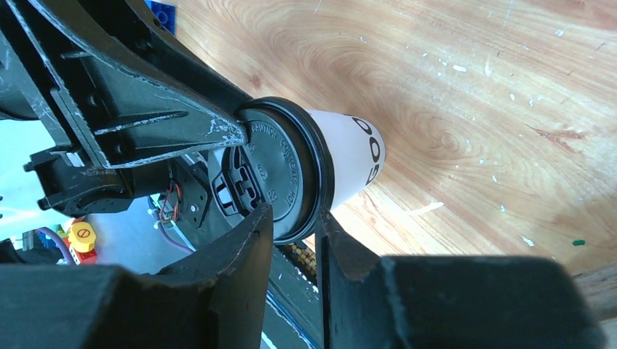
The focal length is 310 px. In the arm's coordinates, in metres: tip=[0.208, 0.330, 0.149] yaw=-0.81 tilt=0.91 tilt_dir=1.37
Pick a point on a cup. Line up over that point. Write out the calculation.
Cup: pixel (309, 160)
Where the gripper would land: (343, 191)
Gap right in the image ≈ -0.004 m
Gap up in the image ≈ 0.022 m
Image right, in the arm's axes = (cos(yaw), sin(yaw)) = (cos(-0.81), sin(-0.81)) = (0.689, -0.724)
Image up, in the arm's axes = (-sin(yaw), cos(yaw)) = (0.724, 0.689)
Move = gap right · image right + gap up · image up = -0.004 · (0.689, -0.724) + 0.022 · (0.724, 0.689) = (0.013, 0.018) m
Target = tip + move = (0.208, 0.330) + (0.013, 0.018) = (0.221, 0.348) m
Length of the move = √(0.013² + 0.018²) = 0.022 m
Lined up already (within 0.02 m)? 0.022 ≥ 0.02, so no
